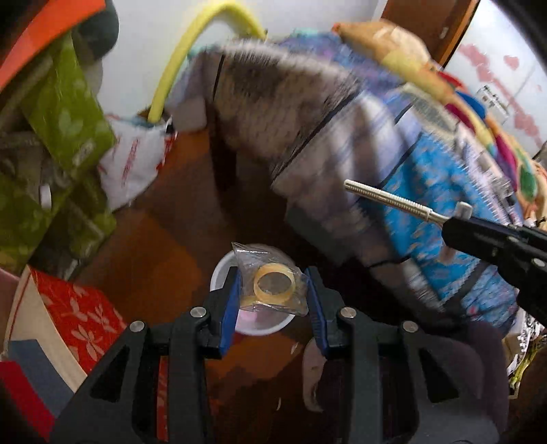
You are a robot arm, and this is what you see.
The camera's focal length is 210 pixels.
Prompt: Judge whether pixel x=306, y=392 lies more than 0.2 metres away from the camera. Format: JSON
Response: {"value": true}

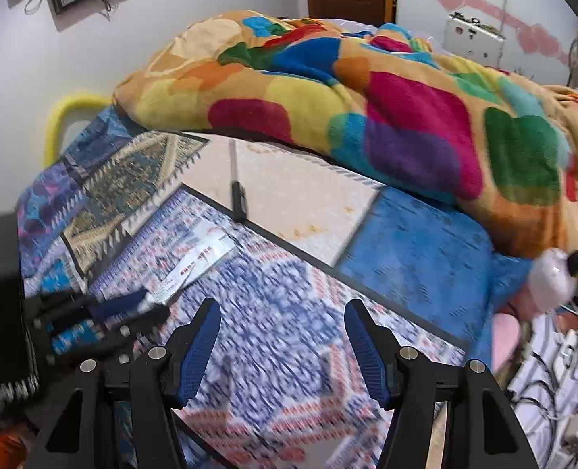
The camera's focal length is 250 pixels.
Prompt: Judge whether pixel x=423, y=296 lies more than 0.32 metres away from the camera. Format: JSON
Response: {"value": false}

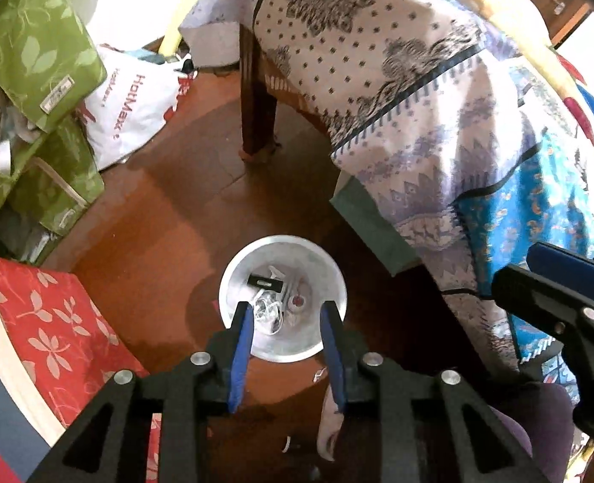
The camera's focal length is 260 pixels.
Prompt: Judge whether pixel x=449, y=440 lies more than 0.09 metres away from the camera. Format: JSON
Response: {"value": false}

